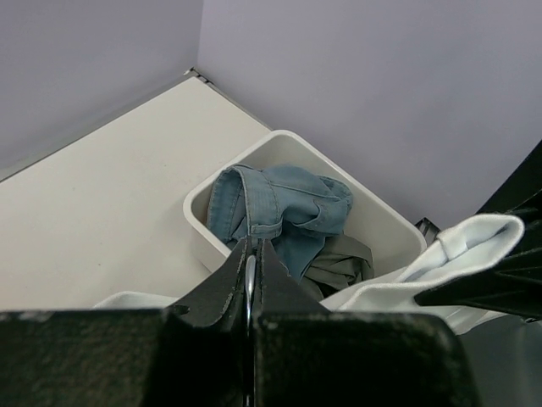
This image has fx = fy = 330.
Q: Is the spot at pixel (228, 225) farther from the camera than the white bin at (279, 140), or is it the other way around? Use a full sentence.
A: Depth comparison of the spot at pixel (228, 225) and the white bin at (279, 140): the farther is the white bin at (279, 140).
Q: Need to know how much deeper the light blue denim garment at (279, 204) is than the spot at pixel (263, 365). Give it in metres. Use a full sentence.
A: Taking the spot at pixel (263, 365) as the reference, the light blue denim garment at (279, 204) is farther away by 0.413 m.
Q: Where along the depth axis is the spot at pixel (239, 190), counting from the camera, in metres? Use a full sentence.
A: The scene depth at the spot at pixel (239, 190) is 0.518 m.
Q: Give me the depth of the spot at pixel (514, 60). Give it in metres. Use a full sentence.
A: Along the camera's viewing axis, the spot at pixel (514, 60) is 0.539 m out.
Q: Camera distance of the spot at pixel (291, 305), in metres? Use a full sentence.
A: The spot at pixel (291, 305) appears at a camera distance of 0.077 m.
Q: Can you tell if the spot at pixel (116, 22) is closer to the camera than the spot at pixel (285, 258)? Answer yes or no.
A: No.
